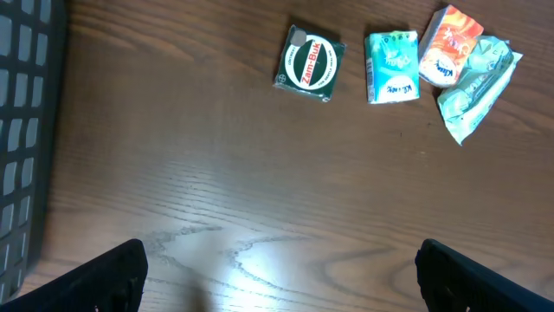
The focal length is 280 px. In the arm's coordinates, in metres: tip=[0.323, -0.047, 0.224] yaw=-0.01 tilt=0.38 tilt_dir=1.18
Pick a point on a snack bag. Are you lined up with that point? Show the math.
Snack bag: pixel (448, 42)
Going straight down, the gripper lands at: (248, 164)
Offset right in the picture ≈ 0.217 m
Offset up in the picture ≈ 0.137 m
Picture right, in the arm's axes = (cos(yaw), sin(yaw)) = (cos(-0.01), sin(-0.01)) = (1.000, -0.010)
Picture up, in the arm's axes = (-sin(yaw), cos(yaw)) = (0.010, 1.000)
Move = offset right * picture right + offset up * picture up = 0.217 * (1.000, -0.010) + 0.137 * (0.010, 1.000) = (0.218, 0.135) m
New position = tip + move = (0.323, -0.047) + (0.218, 0.135) = (0.541, 0.088) m
Distance to move = sqrt(0.218^2 + 0.135^2) = 0.256 m
Lined up (within 0.02 m)? 0.256 >= 0.02, so no
